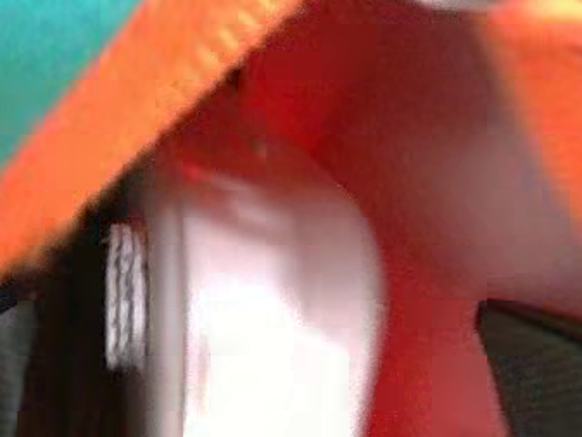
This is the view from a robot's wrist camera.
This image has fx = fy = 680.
### Guess how far the spot at (289,256) is from the lens. Give it in mm. Return JSON.
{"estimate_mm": 84}

### Measure how far the spot at (232,384) and the spot at (289,256) are from each other. Give it in mm. Return JSON.
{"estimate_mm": 17}

### What's the range from the camera to the spot at (289,344) (mm)? Return JSON.
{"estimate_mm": 84}

### What is the depth value of the spot at (246,424) (mm)? Return JSON.
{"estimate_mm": 81}

### Estimate, in the real 3D scene, the distance from the spot at (306,259) to the spot at (289,344). Give it in mm. Return JSON.
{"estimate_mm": 11}

### What is the Euclidean distance between the spot at (246,424) and the spot at (335,304) (mm)? Return JSON.
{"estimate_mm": 19}

